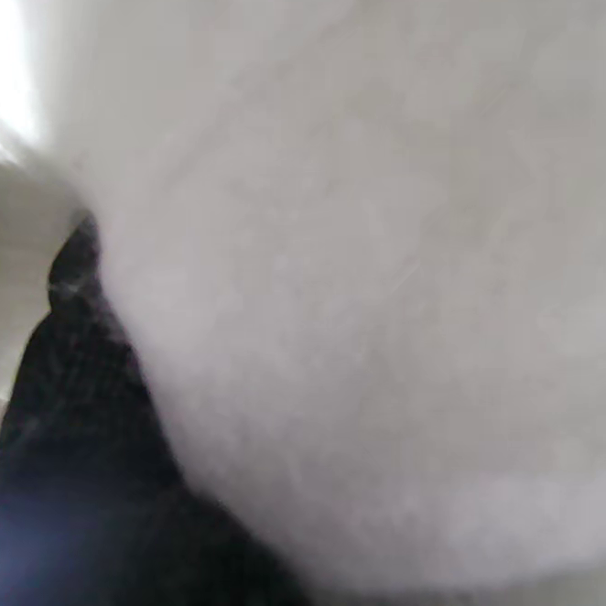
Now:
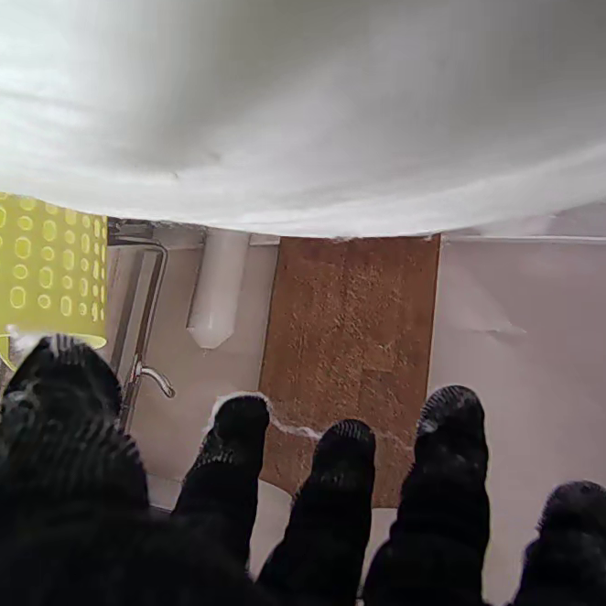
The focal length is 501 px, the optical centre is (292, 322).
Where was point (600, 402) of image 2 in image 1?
out of view
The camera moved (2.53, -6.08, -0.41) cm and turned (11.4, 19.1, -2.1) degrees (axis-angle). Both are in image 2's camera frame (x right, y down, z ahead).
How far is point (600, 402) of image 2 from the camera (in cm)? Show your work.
Match in image 1: out of view, so can't triangulate
Depth ~ 37.1 cm
